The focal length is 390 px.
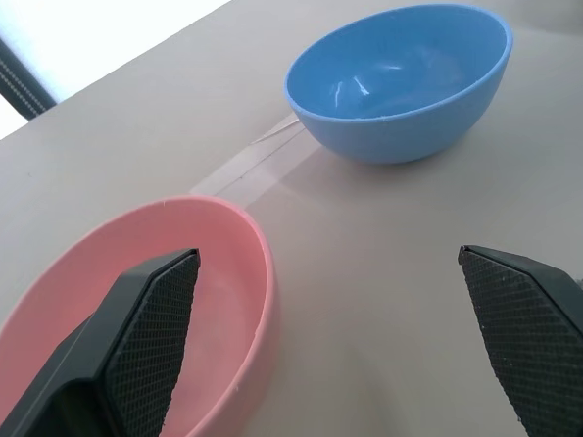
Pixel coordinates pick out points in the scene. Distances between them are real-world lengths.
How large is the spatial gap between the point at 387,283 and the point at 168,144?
28.6 centimetres

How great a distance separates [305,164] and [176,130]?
17.9 centimetres

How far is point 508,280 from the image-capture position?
80mm

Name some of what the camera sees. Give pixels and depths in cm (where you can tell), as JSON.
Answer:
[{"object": "pink bowl", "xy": [225, 244]}, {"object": "blue bowl", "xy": [403, 77], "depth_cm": 30.2}]

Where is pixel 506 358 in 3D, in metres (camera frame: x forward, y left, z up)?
(0.081, -0.046, -0.030)

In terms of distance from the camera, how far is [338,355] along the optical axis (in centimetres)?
18.6

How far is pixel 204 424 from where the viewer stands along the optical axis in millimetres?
122

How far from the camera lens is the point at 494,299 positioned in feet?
0.28

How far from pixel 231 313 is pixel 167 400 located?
0.455ft

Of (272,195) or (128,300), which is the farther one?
(272,195)

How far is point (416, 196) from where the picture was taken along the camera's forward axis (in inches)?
9.30

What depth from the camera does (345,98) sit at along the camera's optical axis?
309 mm

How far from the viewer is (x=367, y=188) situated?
25.8 cm

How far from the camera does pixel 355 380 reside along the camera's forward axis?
0.17m

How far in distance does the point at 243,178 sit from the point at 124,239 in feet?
0.40

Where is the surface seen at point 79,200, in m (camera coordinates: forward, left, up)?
(0.380, 0.207, 0.018)

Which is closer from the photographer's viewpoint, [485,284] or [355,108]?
[485,284]

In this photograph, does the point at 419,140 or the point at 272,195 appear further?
the point at 272,195
